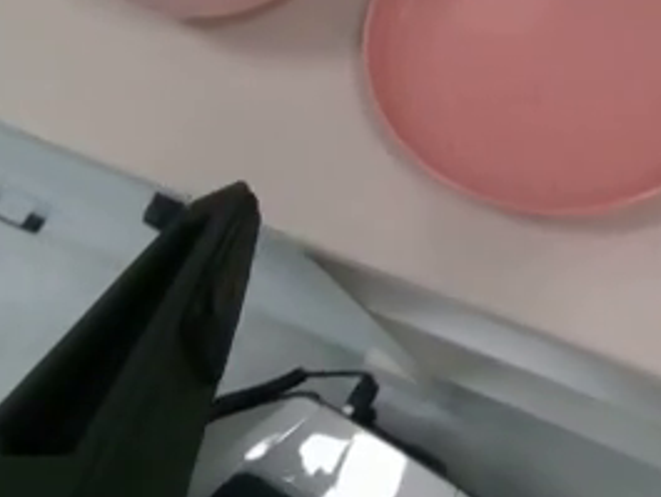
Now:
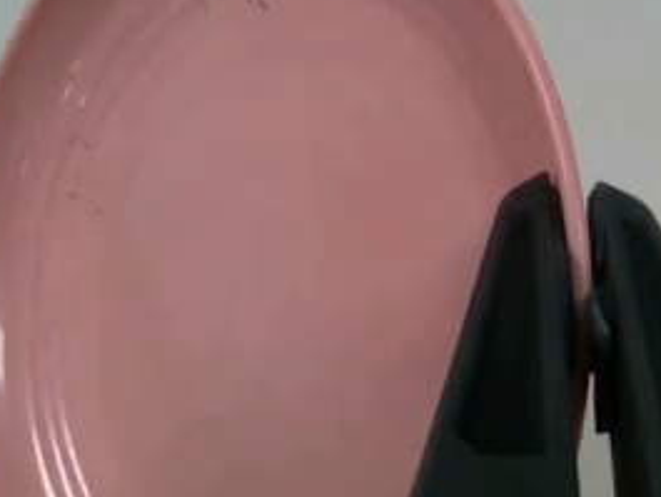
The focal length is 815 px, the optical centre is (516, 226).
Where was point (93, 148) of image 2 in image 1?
out of view
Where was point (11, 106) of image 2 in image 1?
out of view
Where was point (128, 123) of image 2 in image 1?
out of view
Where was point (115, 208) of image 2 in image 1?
out of view
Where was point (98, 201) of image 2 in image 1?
out of view
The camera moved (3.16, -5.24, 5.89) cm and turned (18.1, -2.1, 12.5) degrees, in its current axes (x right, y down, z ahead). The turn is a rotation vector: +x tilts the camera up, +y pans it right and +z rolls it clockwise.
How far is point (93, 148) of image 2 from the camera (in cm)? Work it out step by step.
In image 1: out of view, so can't triangulate
Estimated depth ≈ 17.5 cm
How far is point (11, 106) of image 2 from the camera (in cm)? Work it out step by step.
In image 1: out of view, so can't triangulate
Estimated depth ≈ 17.0 cm
